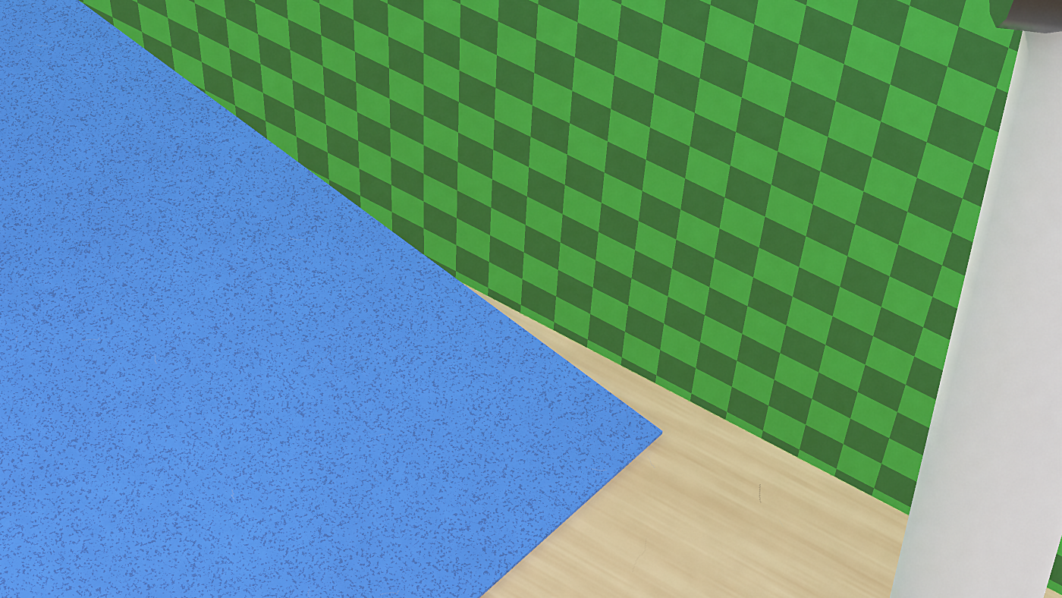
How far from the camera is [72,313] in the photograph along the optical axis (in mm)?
1048

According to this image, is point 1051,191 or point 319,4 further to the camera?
point 319,4

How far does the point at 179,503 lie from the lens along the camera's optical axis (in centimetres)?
97.1

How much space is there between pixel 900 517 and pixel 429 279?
28.6 centimetres

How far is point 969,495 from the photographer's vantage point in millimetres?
687

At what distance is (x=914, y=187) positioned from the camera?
1341 mm

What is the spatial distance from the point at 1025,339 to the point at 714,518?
35.6 cm

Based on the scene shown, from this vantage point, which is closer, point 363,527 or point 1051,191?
point 1051,191

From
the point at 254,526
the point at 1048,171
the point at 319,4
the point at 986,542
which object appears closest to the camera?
the point at 1048,171

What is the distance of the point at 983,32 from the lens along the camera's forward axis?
4.007 feet

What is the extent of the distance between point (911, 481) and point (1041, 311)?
36.76 inches

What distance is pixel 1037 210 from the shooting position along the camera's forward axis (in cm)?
62.3

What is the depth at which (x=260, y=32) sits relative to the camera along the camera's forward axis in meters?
1.651

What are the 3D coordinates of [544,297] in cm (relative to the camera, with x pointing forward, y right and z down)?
(166.9, 1.1, -0.2)

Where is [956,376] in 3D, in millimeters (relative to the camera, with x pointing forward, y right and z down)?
(675, 148, 27)

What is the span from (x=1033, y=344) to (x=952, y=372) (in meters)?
0.040

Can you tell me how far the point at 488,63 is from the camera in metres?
1.510

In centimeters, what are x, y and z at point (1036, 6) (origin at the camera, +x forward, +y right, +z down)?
(57.8, 15.1, -8.7)

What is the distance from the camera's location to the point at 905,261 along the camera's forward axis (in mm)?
1393

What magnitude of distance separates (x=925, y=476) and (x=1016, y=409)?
57mm

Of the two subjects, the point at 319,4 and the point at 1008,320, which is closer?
the point at 1008,320

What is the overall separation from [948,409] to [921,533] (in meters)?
0.056

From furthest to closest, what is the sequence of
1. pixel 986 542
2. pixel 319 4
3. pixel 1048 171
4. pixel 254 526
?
pixel 319 4
pixel 254 526
pixel 986 542
pixel 1048 171
